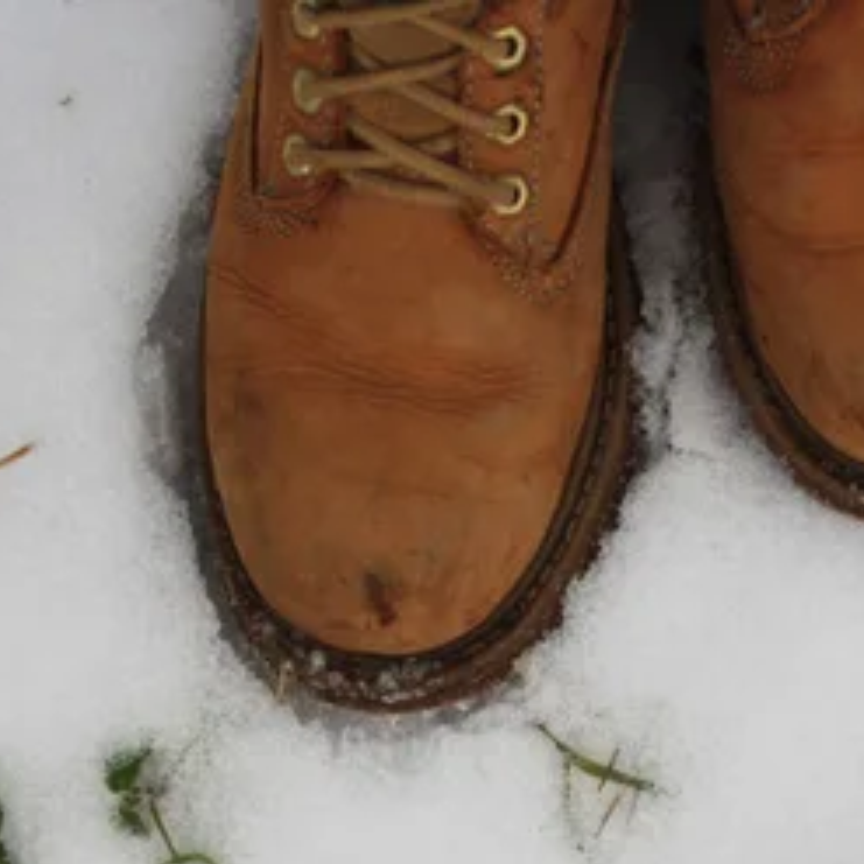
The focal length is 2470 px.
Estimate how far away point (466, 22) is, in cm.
58.4
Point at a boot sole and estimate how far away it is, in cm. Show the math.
Pixel: (519, 606)
Opposite edges: (278, 697), (634, 414)
Apparent size = sqrt((634 - 278)**2 + (697 - 414)**2) = 455 px
Physical size ~ 11.7 cm
Depth = focal length * physical size / apparent size = 2470 * 11.7 / 455 = 63.5 cm
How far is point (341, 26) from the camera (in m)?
0.58
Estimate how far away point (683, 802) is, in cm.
65.7
